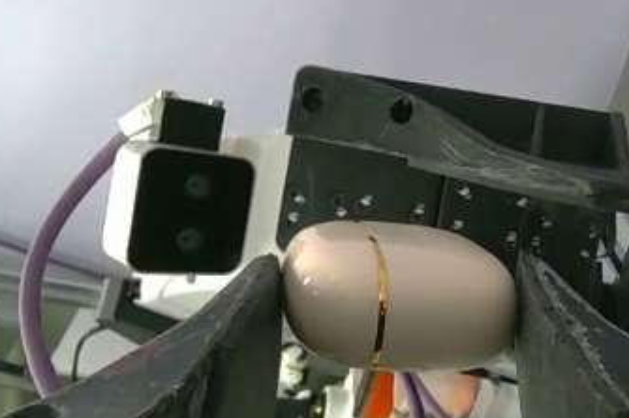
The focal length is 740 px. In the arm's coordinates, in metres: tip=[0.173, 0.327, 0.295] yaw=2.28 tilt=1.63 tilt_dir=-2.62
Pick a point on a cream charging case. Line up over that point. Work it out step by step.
Cream charging case: at (400, 297)
Going straight down, the gripper lands: right of the image
Error right in the image ≈ 0.008 m, after correcting for the viewing angle (in raw pixels, the point is left of the landing spot)
Error up in the image ≈ -0.015 m
Image right, in the arm's axes = (cos(yaw), sin(yaw)) = (cos(2.28), sin(2.28)) = (-0.651, 0.759)
Image up, in the arm's axes = (-sin(yaw), cos(yaw)) = (-0.759, -0.651)
Move = error right · image right + error up · image up = 0.008 · (-0.651, 0.759) + (-0.015) · (-0.759, -0.651) = (0.006, 0.016) m
Target = tip + move = (0.173, 0.327) + (0.006, 0.016) = (0.179, 0.343) m
Length of the move = √(0.006² + 0.016²) = 0.017 m
Lined up before the move (within 0.02 m)? 0.017 < 0.02, so yes
